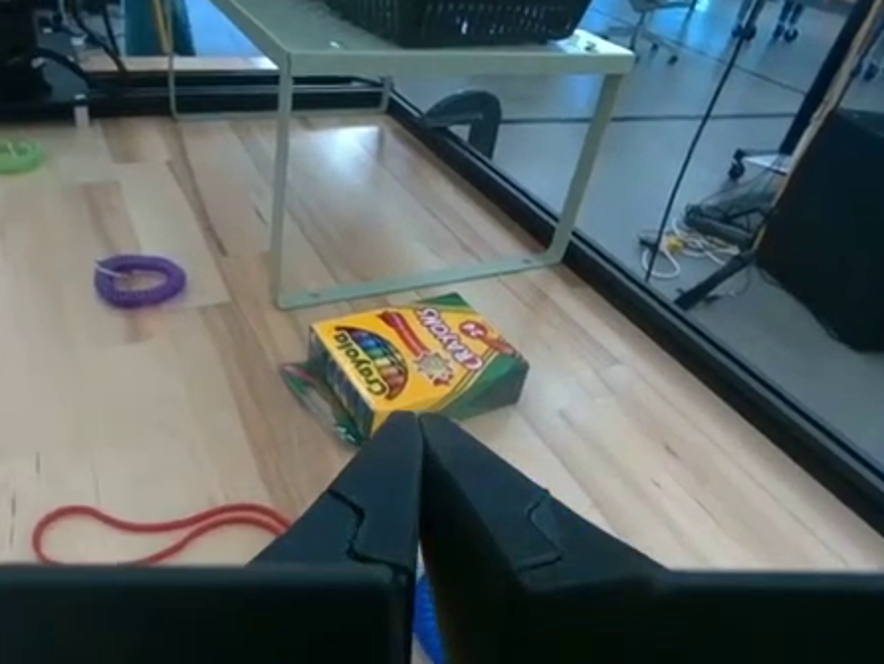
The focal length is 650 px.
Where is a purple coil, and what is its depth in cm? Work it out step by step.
Location: (125, 264)
Opposite edges: (94, 281), (185, 281)
Apparent span = 185 - 94 = 91 px
Physical span ≈ 5.4 cm
Distance = focal length × physical span / apparent span = 650 × 5.4 / 91 = 38.6 cm
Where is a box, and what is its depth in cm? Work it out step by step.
Location: (421, 359)
Opposite edges: (324, 383), (508, 345)
Apparent span = √((508 - 324)² + (383 - 345)²) = 188 px
Physical span ≈ 10.2 cm
Distance = focal length × physical span / apparent span = 650 × 10.2 / 188 = 35.3 cm
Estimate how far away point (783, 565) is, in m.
0.293
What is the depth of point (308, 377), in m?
0.349
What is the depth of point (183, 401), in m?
0.326
